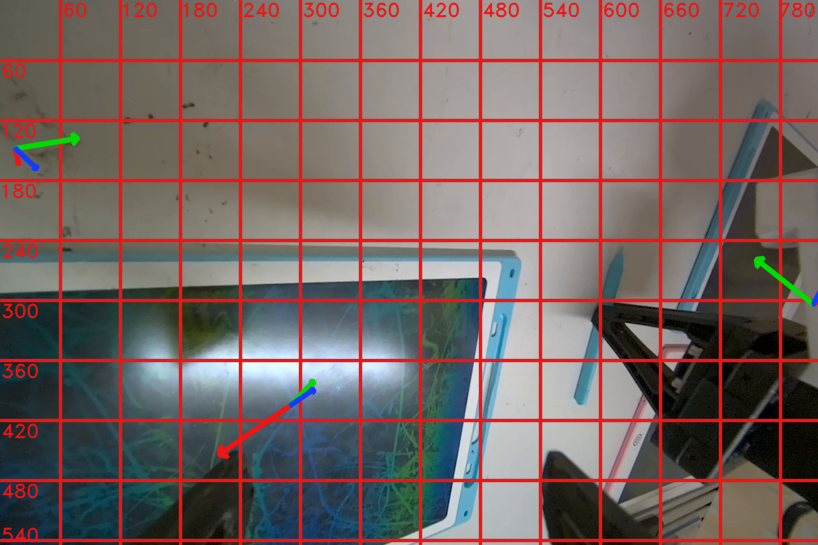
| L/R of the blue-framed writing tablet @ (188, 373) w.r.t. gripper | left |
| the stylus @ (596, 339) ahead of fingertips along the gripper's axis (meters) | 0.142 |
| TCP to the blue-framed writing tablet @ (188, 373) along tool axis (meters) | 0.038 |
